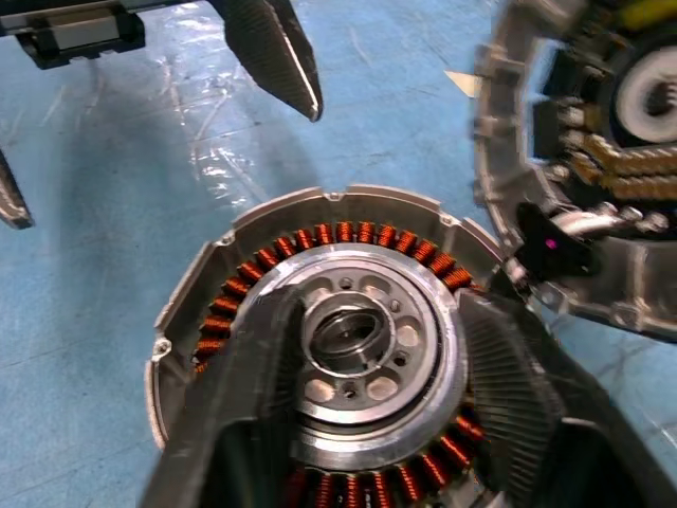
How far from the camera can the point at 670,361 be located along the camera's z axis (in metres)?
0.120

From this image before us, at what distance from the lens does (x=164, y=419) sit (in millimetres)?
84

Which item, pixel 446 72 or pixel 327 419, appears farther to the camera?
pixel 446 72

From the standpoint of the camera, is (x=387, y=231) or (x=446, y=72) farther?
(x=446, y=72)

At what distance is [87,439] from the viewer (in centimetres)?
11.7

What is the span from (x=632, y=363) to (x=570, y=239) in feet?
0.210

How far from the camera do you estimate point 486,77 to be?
0.334ft

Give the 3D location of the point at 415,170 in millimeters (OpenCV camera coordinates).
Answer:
(34, -34, 168)

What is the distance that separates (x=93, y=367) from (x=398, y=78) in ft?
0.603

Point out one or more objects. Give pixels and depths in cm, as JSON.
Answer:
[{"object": "bare silver hub", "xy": [350, 340], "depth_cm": 10.2}]

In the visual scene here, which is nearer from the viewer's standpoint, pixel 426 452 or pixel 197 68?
pixel 426 452

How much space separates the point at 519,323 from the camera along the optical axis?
0.262ft

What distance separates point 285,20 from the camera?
108 millimetres

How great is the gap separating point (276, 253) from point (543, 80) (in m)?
0.077

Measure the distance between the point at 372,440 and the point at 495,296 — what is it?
0.041 m

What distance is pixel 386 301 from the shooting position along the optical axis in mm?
104

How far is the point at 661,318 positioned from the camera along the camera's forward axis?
0.070m

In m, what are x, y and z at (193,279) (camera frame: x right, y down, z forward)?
(-0.034, 0.006, 0.103)
